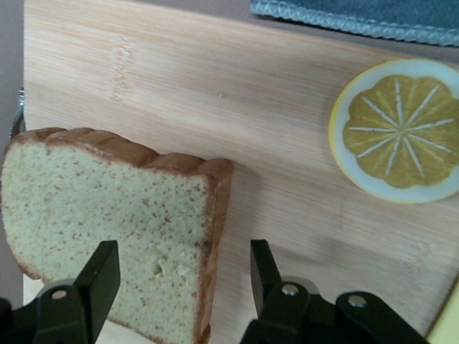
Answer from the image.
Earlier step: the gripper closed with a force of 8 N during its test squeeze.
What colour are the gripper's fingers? The gripper's fingers are black.
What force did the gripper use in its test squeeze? 8 N
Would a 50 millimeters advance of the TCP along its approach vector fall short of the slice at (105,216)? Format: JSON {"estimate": false}
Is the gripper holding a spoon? No, the gripper is not holding a spoon.
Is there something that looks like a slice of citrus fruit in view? Yes, there is a round citrus slice on the right.
